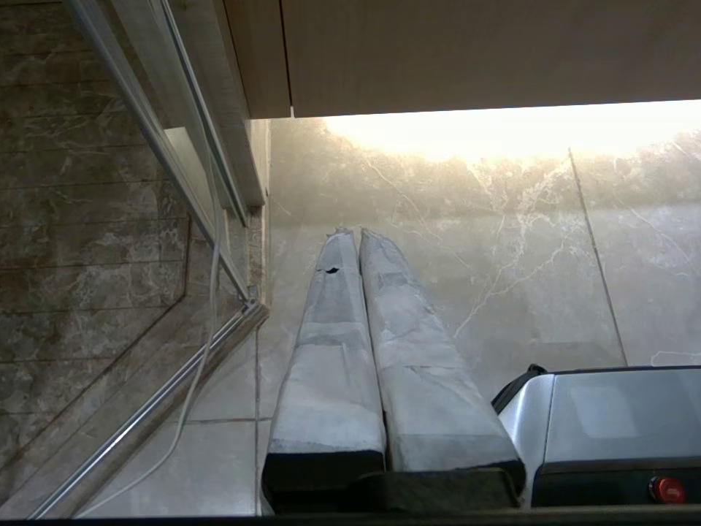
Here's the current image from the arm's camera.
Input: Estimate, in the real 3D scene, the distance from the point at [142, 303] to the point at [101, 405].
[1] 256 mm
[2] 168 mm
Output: 2
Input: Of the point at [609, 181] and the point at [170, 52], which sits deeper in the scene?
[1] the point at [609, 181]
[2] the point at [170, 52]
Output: 1
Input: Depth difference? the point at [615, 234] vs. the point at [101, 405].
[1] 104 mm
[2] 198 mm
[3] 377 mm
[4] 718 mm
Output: 2
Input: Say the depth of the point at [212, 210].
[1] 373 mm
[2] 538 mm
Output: 2
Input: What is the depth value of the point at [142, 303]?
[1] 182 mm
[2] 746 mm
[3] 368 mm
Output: 2
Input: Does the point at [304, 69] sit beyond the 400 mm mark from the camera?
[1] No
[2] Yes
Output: 2
